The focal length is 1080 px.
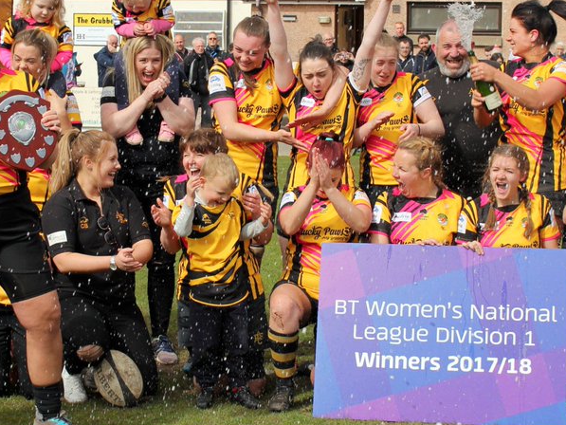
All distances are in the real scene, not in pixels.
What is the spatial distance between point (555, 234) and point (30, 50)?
10.6 feet

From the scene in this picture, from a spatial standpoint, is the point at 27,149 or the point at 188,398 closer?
the point at 27,149

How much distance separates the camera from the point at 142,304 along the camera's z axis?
8367 mm

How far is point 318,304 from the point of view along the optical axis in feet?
19.6

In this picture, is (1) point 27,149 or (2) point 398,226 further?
(2) point 398,226

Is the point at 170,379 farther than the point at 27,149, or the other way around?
the point at 170,379

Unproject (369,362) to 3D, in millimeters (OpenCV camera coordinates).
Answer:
(453, 789, 5731)

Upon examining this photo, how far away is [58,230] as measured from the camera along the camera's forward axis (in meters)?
5.89

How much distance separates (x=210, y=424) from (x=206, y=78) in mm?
3248

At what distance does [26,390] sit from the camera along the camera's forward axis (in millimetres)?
6071

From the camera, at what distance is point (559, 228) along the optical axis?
19.9ft

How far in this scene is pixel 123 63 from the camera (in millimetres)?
6782

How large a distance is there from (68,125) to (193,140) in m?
0.84

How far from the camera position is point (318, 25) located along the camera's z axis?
965 inches

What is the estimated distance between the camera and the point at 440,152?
6062 mm

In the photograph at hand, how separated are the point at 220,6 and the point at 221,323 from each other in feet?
69.8

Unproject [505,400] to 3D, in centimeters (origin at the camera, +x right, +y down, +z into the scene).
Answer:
(115, 97, 562)

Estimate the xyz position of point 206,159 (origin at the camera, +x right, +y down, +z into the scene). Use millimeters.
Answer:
(-425, -291, 5971)

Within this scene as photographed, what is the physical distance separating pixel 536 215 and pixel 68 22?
22.0 meters

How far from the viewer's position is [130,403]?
5.90 metres

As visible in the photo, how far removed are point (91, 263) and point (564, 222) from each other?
8.61 ft
